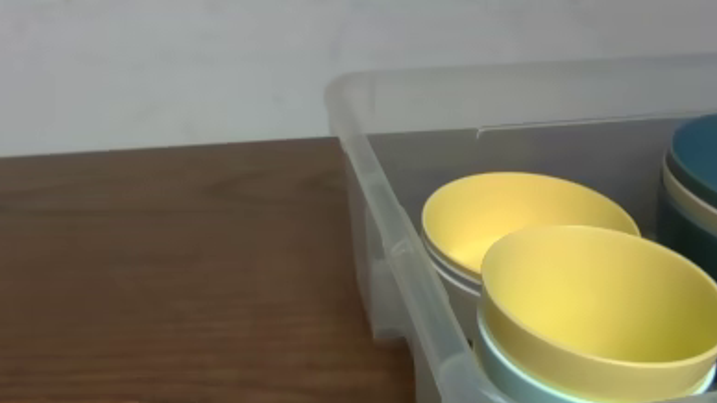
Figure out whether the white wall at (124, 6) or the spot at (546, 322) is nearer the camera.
The closer one is the spot at (546, 322).
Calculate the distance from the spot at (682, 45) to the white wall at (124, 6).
About 55.9 centimetres apart.
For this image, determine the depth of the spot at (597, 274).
It's roughly 22.1 centimetres from the lens.
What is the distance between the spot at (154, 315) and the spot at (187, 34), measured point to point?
roughly 29.6 centimetres
